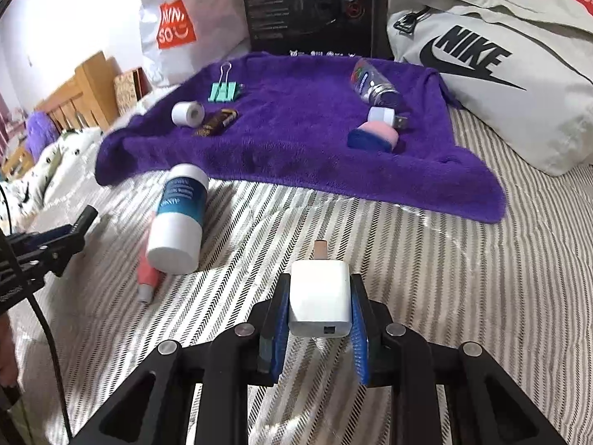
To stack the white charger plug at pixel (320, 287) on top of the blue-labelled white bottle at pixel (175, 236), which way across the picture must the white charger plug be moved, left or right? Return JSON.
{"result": "left"}
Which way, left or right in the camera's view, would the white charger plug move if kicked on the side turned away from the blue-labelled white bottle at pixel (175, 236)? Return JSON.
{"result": "left"}
